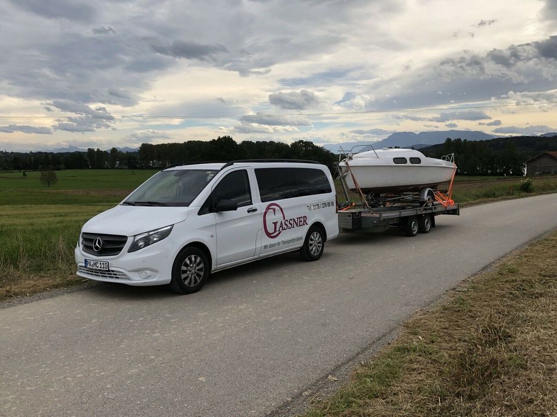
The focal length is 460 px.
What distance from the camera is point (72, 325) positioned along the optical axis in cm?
520

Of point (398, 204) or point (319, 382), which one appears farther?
point (398, 204)

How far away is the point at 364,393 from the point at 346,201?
32.5 ft

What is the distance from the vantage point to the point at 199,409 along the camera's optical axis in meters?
3.33

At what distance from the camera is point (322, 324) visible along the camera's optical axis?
204 inches

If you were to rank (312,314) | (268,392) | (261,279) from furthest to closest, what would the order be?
(261,279)
(312,314)
(268,392)

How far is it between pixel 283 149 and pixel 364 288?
58.5 meters

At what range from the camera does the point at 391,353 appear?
4199 millimetres

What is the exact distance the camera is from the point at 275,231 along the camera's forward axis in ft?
26.2

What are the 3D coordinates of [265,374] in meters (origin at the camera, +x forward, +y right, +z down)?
(3.92, -0.11, 1.43)

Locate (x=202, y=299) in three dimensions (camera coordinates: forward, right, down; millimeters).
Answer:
(6242, -1044, 1243)

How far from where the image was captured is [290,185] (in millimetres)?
8531

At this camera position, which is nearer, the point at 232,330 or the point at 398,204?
the point at 232,330

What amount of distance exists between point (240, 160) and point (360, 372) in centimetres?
488

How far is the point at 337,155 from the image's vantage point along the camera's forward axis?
12250mm

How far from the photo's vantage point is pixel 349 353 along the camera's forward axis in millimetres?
4375

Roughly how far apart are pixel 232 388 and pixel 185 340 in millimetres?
1197

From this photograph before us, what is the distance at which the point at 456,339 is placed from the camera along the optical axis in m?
4.47

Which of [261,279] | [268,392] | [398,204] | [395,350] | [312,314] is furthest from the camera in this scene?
[398,204]

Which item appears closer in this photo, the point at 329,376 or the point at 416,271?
the point at 329,376

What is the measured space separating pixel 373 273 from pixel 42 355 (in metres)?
5.21

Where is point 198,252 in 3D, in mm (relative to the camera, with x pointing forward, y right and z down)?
(6559, -1156, 638)

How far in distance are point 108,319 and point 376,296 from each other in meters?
3.49
